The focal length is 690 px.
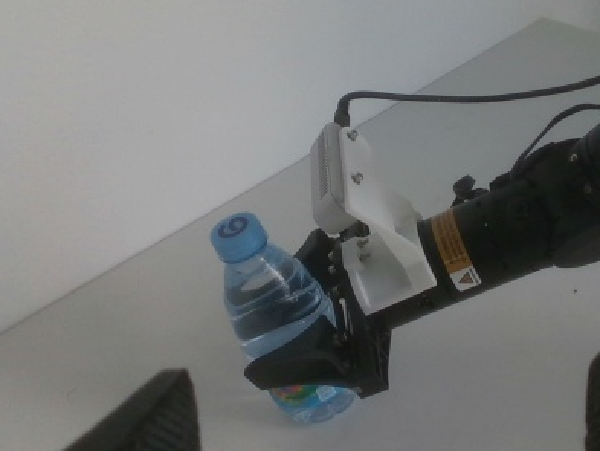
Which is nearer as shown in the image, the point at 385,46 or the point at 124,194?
the point at 124,194

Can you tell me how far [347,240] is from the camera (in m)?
0.405

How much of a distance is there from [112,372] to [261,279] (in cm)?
26.0

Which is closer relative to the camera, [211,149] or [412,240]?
[412,240]

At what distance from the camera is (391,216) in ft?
1.250

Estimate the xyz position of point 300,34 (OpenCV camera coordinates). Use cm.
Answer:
(0.1, -18.5, 67.9)

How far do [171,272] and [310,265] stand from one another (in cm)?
27.2

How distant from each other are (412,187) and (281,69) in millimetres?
172

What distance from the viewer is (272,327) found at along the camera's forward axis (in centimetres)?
40.4

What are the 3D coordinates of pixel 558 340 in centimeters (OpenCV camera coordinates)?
(19.1, 8.5, 49.5)

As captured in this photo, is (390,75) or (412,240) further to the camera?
(390,75)

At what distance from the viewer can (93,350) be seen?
2.038ft

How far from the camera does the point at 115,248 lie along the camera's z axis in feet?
2.236

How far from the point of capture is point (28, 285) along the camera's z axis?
652mm

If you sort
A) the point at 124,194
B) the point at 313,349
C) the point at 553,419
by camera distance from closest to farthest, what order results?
the point at 313,349 < the point at 553,419 < the point at 124,194

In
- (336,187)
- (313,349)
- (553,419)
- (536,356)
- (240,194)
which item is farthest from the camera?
(240,194)

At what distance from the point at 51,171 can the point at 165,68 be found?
13.0cm

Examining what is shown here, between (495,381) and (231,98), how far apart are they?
362 millimetres

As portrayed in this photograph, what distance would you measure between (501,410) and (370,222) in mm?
192

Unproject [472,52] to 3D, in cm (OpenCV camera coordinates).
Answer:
(20.9, -21.0, 82.5)

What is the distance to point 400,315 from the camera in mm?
408

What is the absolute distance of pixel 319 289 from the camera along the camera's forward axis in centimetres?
41.7

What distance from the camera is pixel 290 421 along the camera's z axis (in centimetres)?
50.7
